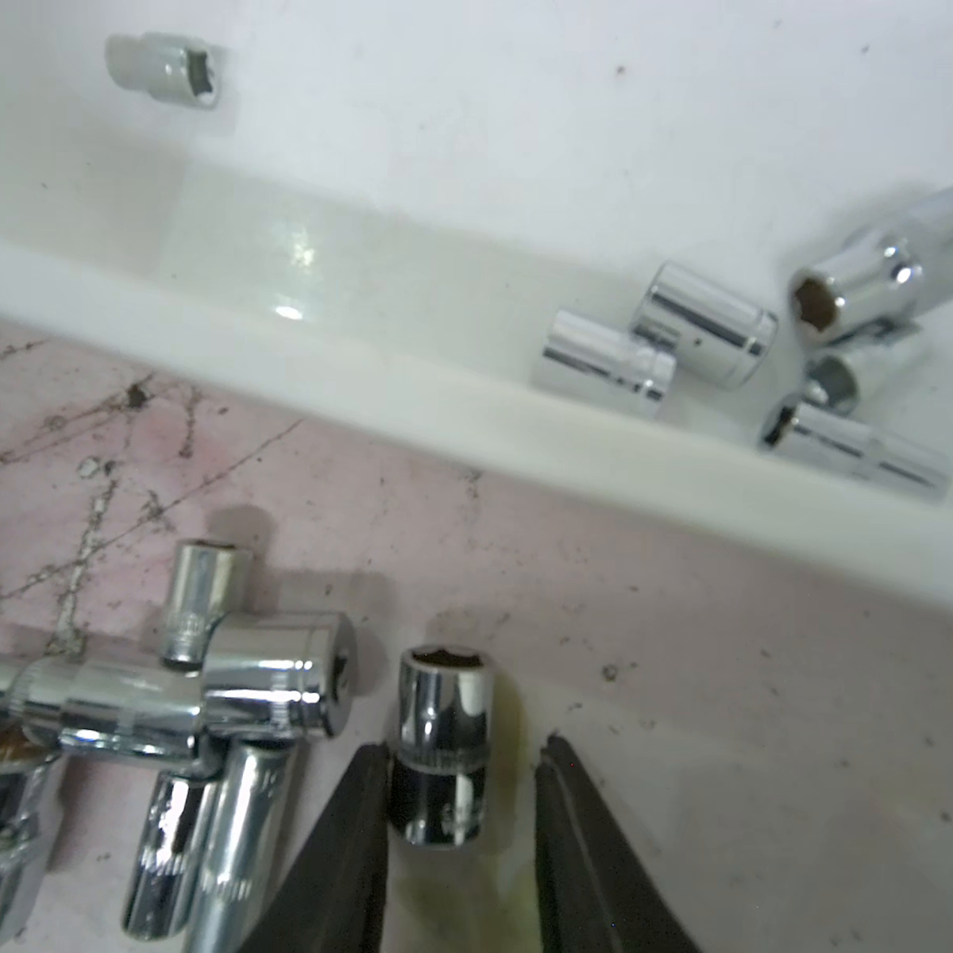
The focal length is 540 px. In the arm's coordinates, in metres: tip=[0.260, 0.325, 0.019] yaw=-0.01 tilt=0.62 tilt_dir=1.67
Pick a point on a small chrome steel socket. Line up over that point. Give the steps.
Small chrome steel socket: pixel (442, 711)
Where the gripper would land: (457, 773)
Offset right in the image ≈ -0.002 m
Offset up in the image ≈ 0.012 m
Image right, in the arm's axes = (cos(yaw), sin(yaw)) = (cos(-0.01), sin(-0.01)) = (1.000, -0.010)
Image up, in the arm's axes = (-sin(yaw), cos(yaw)) = (0.010, 1.000)
Move = offset right × image right + offset up × image up = -0.002 × (1.000, -0.010) + 0.012 × (0.010, 1.000) = (-0.002, 0.012) m
Target = tip + move = (0.260, 0.325) + (-0.002, 0.012) = (0.258, 0.337) m
Distance to move = √((-0.002)² + 0.012²) = 0.012 m
Already lined up (within 0.02 m)? 0.012 < 0.02, so yes
